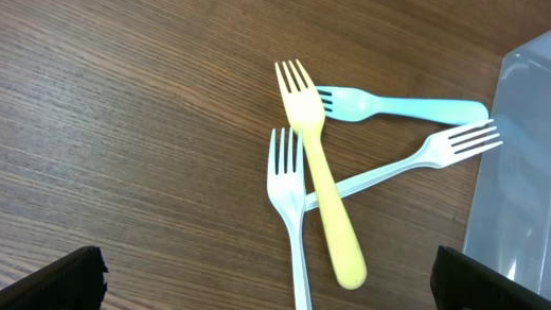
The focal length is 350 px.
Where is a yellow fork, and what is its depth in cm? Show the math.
Location: (303, 104)
Endpoints: (290, 62), (358, 287)
Size in pixels = sqrt((358 - 290)**2 + (287 - 62)**2) = 235 px
True size ~ 16.1 cm
Depth = focal length * true size / size in pixels = 350 * 16.1 / 235 = 24.0 cm
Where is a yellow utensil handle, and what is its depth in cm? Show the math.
Location: (348, 261)
Endpoints: (312, 136), (355, 288)
Size in pixels = sqrt((355 - 312)**2 + (288 - 136)**2) = 158 px
True size ~ 10.5 cm
Depth = focal length * true size / size in pixels = 350 * 10.5 / 158 = 23.3 cm
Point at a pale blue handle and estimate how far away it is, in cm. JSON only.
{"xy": [456, 113], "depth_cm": 26.9}
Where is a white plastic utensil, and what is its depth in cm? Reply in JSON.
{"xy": [352, 104], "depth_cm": 25.2}
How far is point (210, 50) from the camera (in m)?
0.24
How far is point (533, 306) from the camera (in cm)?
6.2
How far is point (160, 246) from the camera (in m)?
0.21
